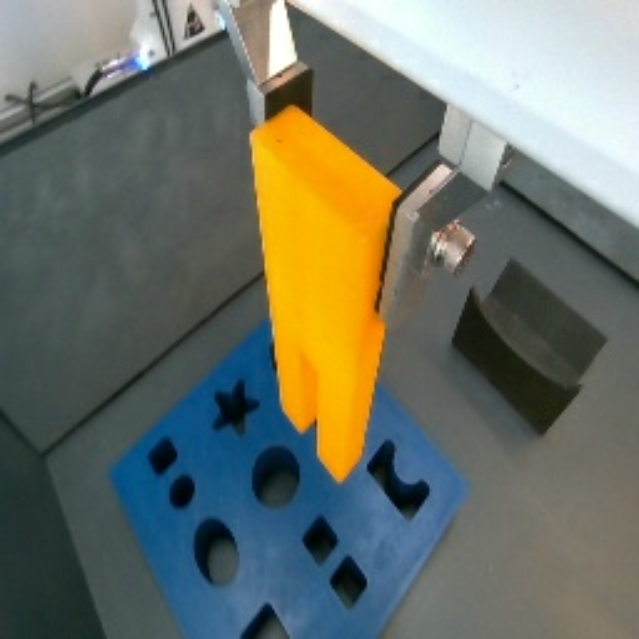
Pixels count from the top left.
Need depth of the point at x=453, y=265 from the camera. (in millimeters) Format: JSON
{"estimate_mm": 109}

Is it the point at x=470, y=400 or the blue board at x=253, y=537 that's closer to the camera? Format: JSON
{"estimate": "blue board at x=253, y=537"}

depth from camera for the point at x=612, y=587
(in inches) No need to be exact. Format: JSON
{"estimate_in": 14}

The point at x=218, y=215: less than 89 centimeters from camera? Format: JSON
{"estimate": true}

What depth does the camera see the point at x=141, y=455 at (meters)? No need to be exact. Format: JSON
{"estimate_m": 0.36}

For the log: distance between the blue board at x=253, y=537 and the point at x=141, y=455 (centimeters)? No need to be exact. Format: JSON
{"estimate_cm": 12}

